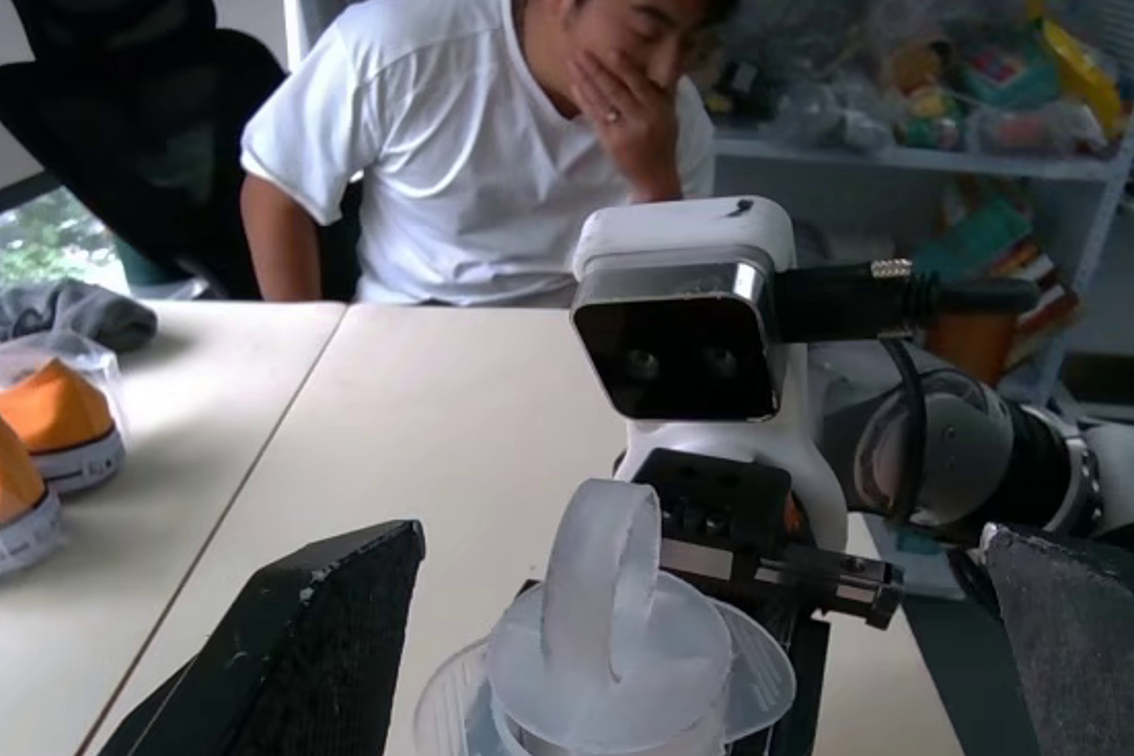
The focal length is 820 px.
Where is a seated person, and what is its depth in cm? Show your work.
Location: (504, 140)
Opposite edges: (241, 152), (713, 152)
Apparent span = 713 - 241 = 472 px
True span ≈ 56.7 cm
Distance = focal length * true span / apparent span = 820 * 56.7 / 472 = 98.5 cm
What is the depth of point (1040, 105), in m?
1.44
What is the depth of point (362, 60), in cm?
86.1
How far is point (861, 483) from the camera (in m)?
0.28
